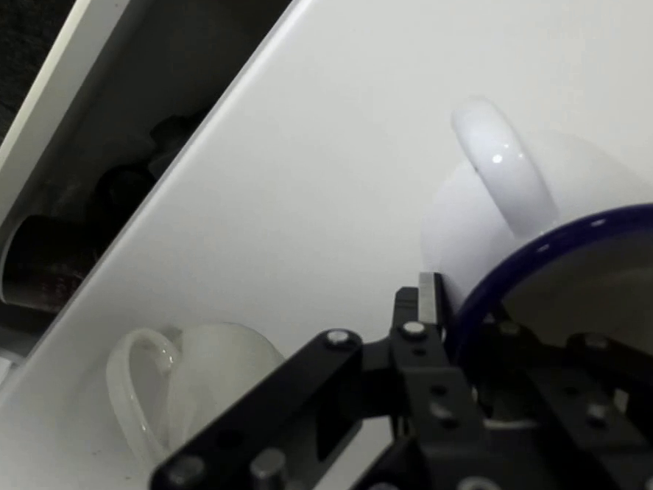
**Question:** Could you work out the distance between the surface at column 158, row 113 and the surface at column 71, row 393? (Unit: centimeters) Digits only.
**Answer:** 22

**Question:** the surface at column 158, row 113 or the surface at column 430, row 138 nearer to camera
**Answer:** surface at column 430, row 138

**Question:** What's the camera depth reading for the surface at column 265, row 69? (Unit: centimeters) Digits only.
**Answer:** 24

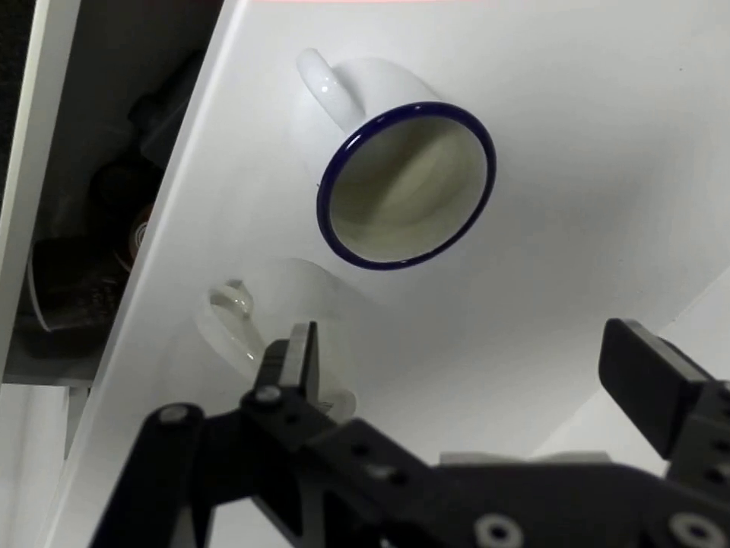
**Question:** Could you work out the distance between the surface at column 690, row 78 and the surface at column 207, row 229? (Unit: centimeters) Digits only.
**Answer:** 34

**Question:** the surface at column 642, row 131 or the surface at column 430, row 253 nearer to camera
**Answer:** surface at column 430, row 253

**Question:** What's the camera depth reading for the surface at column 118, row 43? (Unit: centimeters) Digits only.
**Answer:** 42

